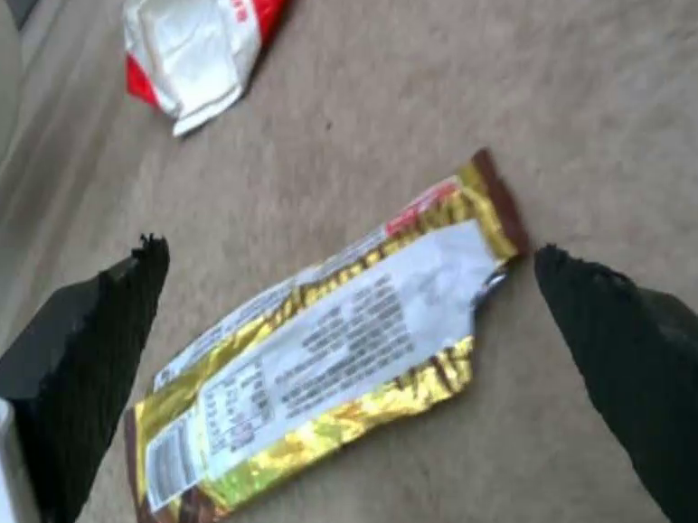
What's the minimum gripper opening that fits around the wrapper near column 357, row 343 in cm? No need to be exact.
Looks like 8 centimeters.
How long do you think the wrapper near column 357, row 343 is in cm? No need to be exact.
21 centimeters end to end.
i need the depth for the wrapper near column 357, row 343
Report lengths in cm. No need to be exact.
Somewhere near 19 centimeters.
